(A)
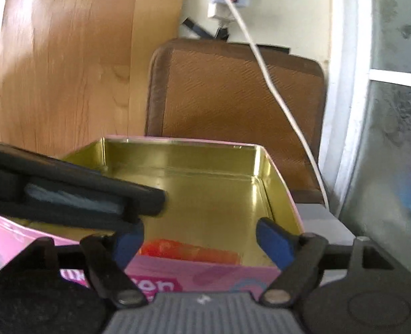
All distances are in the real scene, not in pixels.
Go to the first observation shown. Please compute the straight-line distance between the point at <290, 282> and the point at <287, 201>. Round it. Approximately 20 centimetres.
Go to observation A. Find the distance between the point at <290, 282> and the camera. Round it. Approximately 6 centimetres.
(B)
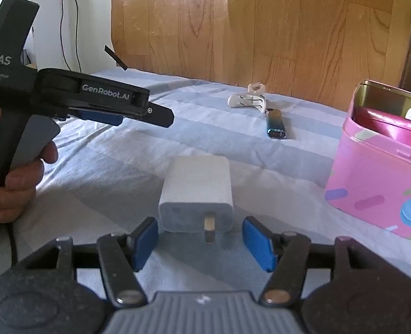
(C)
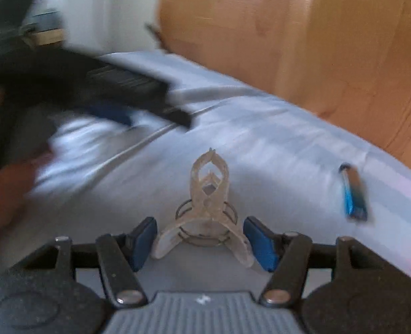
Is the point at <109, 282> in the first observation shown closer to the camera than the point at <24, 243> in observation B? Yes.
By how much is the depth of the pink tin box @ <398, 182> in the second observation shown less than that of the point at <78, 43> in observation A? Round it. 26 centimetres.
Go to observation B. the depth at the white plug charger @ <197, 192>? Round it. Approximately 14 centimetres.
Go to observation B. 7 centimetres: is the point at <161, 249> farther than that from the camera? Yes.
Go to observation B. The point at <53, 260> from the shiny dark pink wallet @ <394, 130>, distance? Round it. Approximately 29 centimetres.
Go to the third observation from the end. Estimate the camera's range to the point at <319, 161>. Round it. Approximately 54 centimetres.
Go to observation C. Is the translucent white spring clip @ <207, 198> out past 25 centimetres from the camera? No.
